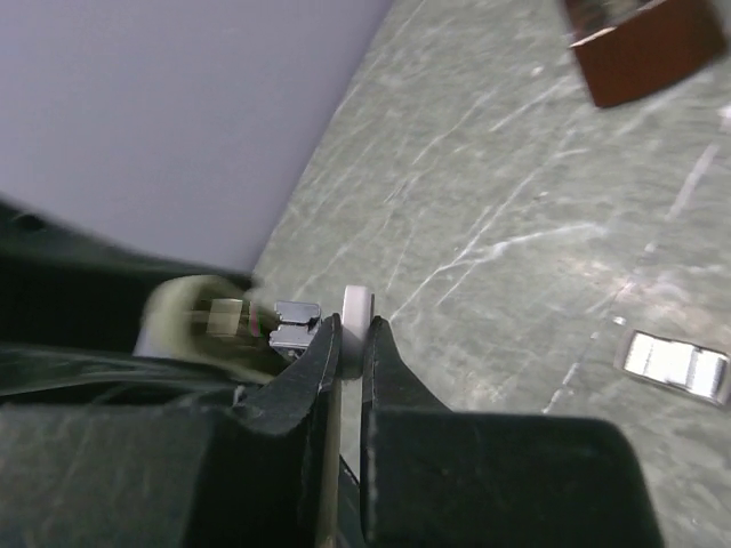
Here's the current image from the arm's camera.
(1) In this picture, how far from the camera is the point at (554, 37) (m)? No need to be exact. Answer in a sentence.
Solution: The range from the camera to the point at (554, 37) is 0.43m.
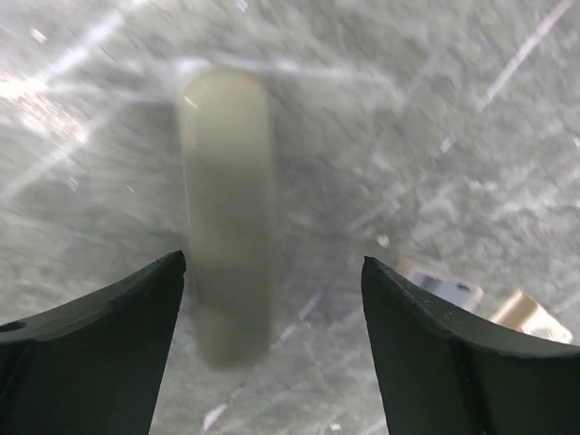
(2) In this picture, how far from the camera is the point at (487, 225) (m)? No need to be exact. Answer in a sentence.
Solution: The range from the camera to the point at (487, 225) is 0.21m.
